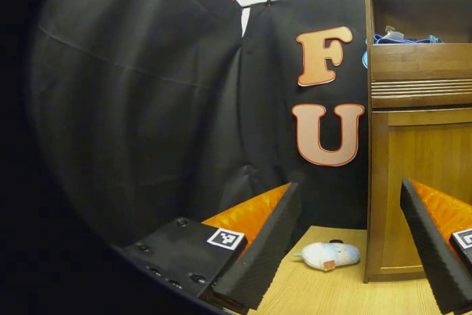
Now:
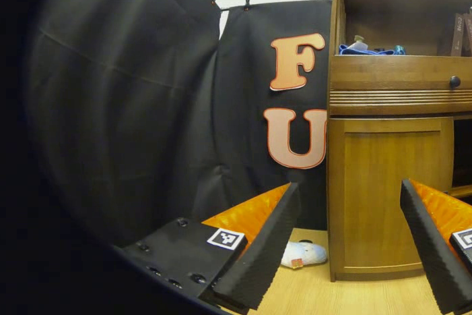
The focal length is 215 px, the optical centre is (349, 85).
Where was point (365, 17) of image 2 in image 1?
[395, 7]
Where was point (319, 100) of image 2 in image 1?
[351, 94]
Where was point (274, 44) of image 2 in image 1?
[300, 39]
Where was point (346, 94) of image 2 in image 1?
[388, 85]
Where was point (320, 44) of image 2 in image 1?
[347, 37]
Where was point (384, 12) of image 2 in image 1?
[412, 2]
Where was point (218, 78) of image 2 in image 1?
[244, 75]
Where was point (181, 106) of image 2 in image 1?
[206, 105]
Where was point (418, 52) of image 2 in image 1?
[456, 41]
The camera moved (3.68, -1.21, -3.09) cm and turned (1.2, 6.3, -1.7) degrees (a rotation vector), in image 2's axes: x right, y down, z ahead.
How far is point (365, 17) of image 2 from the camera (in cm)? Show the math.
In image 1: (395, 7)
Lens distortion: too large to triangulate
Depth by eye: about 94.5 cm
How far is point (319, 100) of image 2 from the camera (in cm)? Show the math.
In image 1: (351, 94)
Lens distortion: small
With the camera's turn undone = (351, 94) rotated by (-1.2, -6.3, 1.7) degrees = (327, 98)
Disparity in x = 327 - 319 = 8 px, too small to triangulate
Depth by eye: about 94.5 cm
